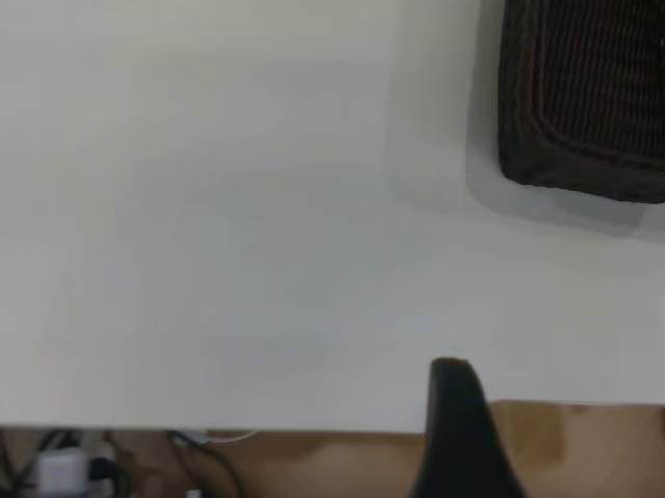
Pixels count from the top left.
Looking at this photo, what's the depth of the point at (297, 315)?
=> 18.6 inches
Estimate depth: the point at (563, 99).
=> 20.5 inches
depth from camera for the point at (502, 338)
=> 19.0 inches
Report the depth value at the point at (257, 370).
=> 18.1 inches
Determine whether the point at (363, 231) is located at a distance greater than 25 inches from the camera. True or false?
=> False
The point at (502, 307) — depth?
=> 19.3 inches
Please tell me the depth of the point at (557, 334) as seen from the camera.
=> 19.2 inches
